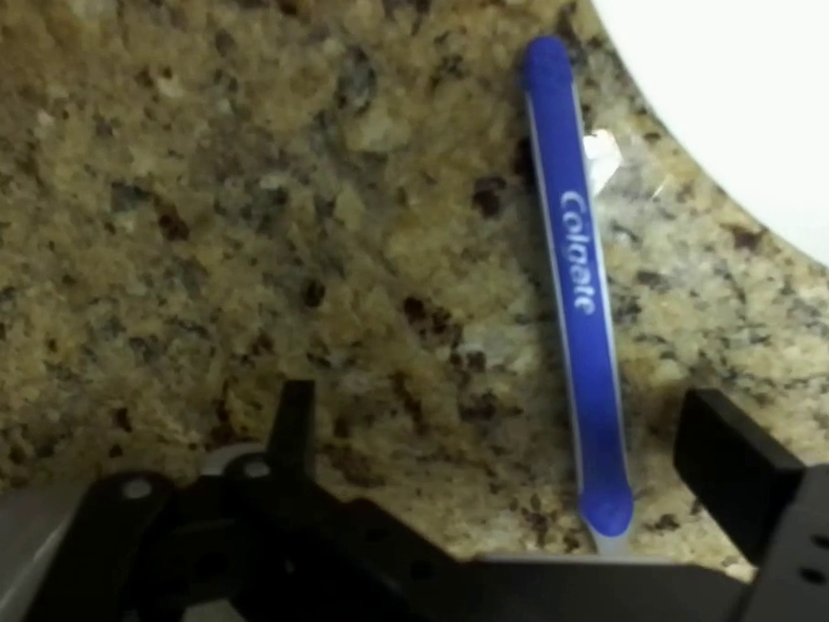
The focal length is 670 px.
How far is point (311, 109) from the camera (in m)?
0.142
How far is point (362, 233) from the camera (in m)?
0.150
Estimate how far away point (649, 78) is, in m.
0.133
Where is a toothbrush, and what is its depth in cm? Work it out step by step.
Location: (581, 274)
Edges: (556, 298), (606, 291)
Apparent size = sqrt((606 - 556)^2 + (298 - 291)^2) = 50 px
Physical size: about 1.0 cm
Distance = focal length * physical size / apparent size = 670 * 1.0 / 50 = 13.4 cm
